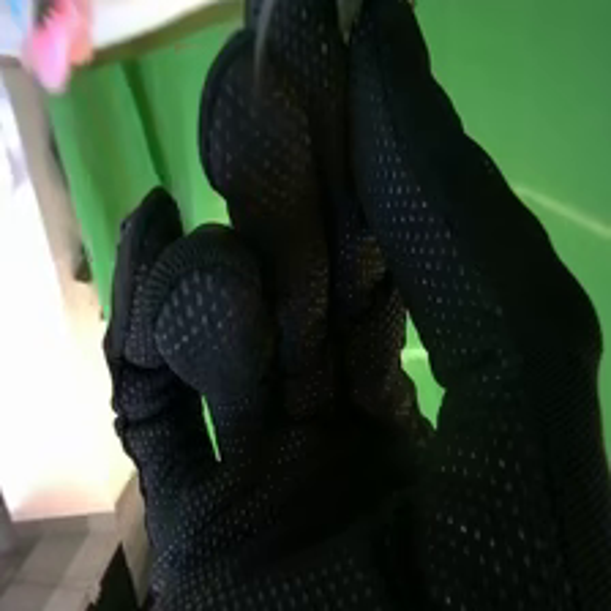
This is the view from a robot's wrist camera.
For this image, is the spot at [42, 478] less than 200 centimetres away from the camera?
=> No
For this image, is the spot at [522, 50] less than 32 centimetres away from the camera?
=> No
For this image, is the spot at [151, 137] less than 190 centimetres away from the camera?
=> Yes
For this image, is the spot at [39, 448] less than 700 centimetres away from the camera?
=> Yes
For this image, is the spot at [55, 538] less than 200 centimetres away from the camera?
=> No
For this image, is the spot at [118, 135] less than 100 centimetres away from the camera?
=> Yes
